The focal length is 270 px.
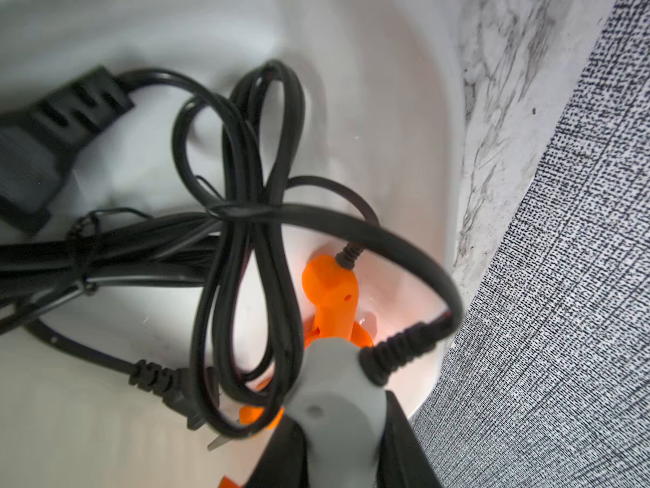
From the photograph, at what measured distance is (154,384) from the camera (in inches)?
5.16

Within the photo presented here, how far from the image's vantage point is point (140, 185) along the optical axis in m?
0.094

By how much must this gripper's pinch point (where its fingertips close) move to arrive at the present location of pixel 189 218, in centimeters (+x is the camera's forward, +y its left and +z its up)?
(0.8, 5.4, 6.1)

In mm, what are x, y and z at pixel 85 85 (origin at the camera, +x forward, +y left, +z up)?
(71, 59, 37)

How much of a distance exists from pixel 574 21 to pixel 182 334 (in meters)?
0.267

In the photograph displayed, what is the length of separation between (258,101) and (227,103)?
0.035 ft

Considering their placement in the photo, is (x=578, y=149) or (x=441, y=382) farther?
(x=441, y=382)

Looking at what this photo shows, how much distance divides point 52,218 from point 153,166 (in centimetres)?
3.2

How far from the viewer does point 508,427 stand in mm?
355

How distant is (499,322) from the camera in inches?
12.61

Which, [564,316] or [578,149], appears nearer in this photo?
[578,149]

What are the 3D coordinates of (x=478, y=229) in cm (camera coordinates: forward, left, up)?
(22.5, -13.1, 1.1)

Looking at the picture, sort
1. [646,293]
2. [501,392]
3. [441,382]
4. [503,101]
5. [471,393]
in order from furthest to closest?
1. [441,382]
2. [471,393]
3. [501,392]
4. [646,293]
5. [503,101]

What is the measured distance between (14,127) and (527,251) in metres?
0.347

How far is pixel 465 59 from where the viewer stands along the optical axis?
131 millimetres

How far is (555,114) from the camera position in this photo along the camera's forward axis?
7.51 inches

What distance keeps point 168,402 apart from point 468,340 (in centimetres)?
36.2

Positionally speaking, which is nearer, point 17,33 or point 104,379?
point 17,33

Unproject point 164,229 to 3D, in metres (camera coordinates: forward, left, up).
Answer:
(0.099, 0.056, 0.005)

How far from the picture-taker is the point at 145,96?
83 mm

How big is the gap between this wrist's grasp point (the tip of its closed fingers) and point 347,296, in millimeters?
64

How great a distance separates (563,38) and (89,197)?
0.244m

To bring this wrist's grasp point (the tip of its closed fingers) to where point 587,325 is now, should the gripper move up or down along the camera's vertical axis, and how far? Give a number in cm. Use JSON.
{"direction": "down", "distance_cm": 2.1}

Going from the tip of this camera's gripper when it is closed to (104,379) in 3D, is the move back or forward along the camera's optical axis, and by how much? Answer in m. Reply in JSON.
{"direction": "forward", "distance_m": 0.035}

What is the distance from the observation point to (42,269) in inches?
3.36

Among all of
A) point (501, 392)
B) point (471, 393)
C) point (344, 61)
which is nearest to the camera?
point (344, 61)

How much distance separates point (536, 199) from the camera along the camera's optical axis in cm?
24.9
